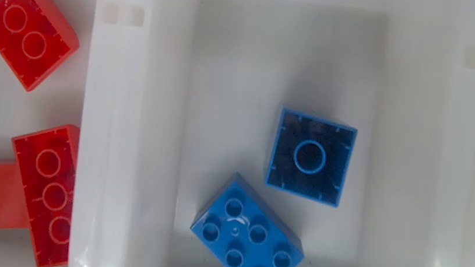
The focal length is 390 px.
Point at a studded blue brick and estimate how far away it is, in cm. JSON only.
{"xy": [242, 230], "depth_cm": 19.1}
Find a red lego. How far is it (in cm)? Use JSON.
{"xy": [20, 19], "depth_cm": 20.1}
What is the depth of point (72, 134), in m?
0.20
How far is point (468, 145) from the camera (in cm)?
12.6
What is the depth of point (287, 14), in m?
0.20
